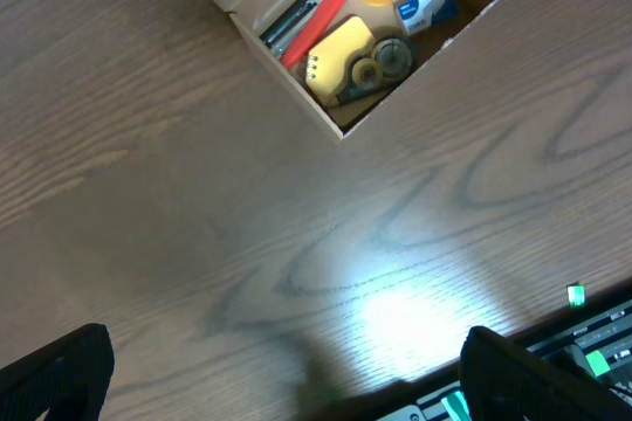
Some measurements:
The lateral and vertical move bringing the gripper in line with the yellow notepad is 0.06 meters to the right and 0.06 meters up.
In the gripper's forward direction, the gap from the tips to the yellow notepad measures 0.34 meters.
